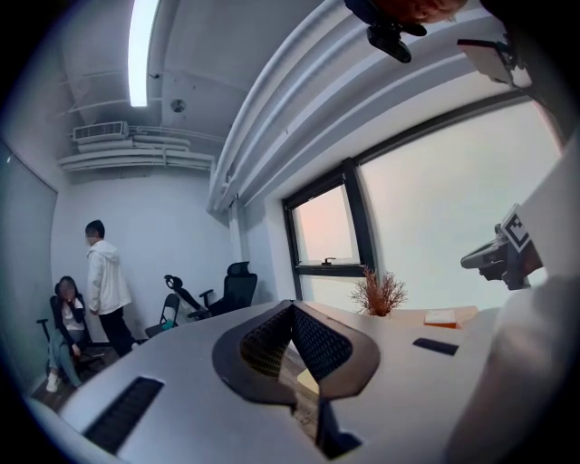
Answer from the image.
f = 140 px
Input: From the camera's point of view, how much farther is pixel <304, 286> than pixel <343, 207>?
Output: 50.1cm
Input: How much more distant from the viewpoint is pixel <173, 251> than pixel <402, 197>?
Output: 91.6cm
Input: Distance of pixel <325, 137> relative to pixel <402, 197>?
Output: 69.0cm
